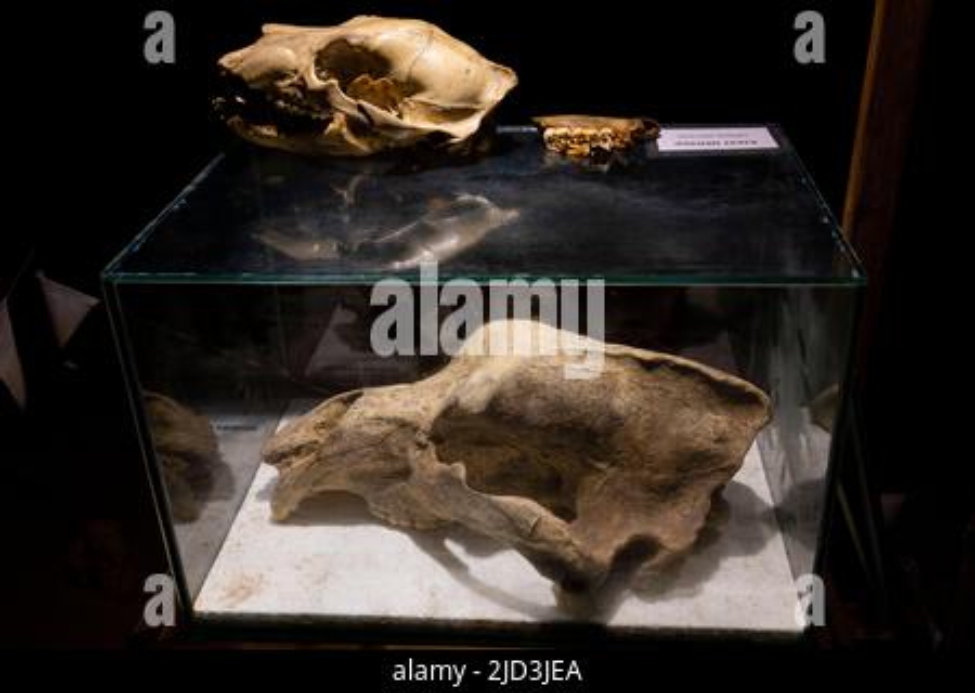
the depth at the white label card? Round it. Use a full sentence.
From the viewpoint of this photo, the white label card is 4 feet away.
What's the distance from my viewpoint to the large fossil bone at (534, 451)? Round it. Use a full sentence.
Relative to the camera, the large fossil bone at (534, 451) sits at a depth of 4 feet.
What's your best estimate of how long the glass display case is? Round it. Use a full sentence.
The span of the glass display case along its longest direction is 2 feet.
